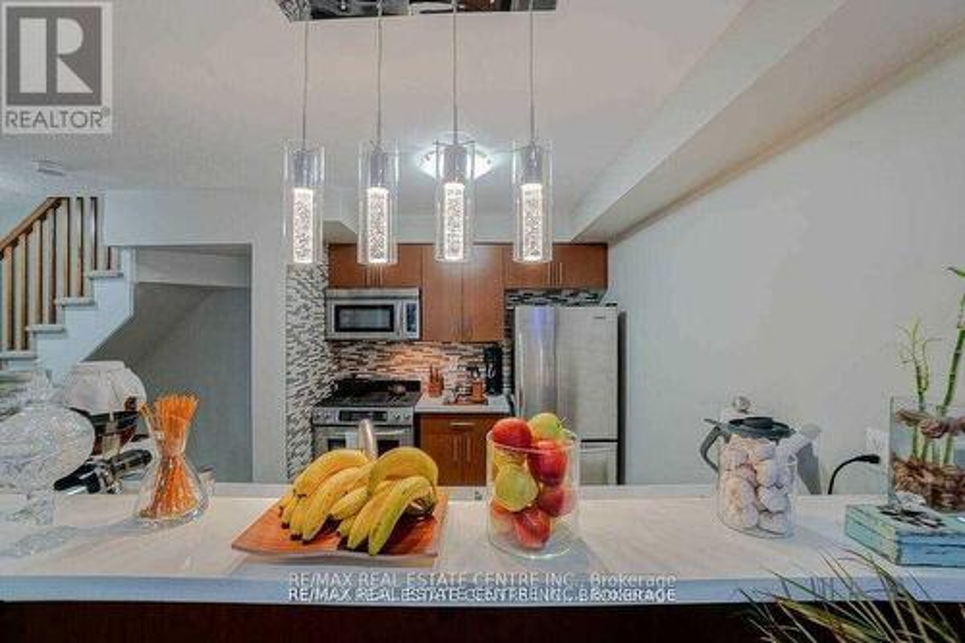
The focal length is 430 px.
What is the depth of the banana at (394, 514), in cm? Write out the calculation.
Endpoints: (430, 483), (367, 550)
True size ≈ 16.4 cm
Size in pixels = √((430 - 367)² + (550 - 483)²) = 92 px
Distance from the camera = focal length × true size / size in pixels = 430 × 16.4 / 92 = 76.7 cm
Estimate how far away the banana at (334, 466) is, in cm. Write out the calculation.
Endpoints: (292, 490), (362, 451)
True size ≈ 17.9 cm
Size in pixels = √((362 - 292)² + (490 - 451)²) = 80 px
Distance from the camera = focal length × true size / size in pixels = 430 × 17.9 / 80 = 96.2 cm
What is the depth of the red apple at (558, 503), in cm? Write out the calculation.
Endpoints: (535, 501), (576, 502)
True size ≈ 7.1 cm
Size in pixels = √((576 - 535)² + (502 - 501)²) = 41 px
Distance from the camera = focal length × true size / size in pixels = 430 × 7.1 / 41 = 74.5 cm
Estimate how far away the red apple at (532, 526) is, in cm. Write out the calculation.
Endpoints: (533, 507), (533, 549)
True size ≈ 7.4 cm
Size in pixels = 549 - 507 = 42 px
Distance from the camera = focal length × true size / size in pixels = 430 × 7.4 / 42 = 75.8 cm
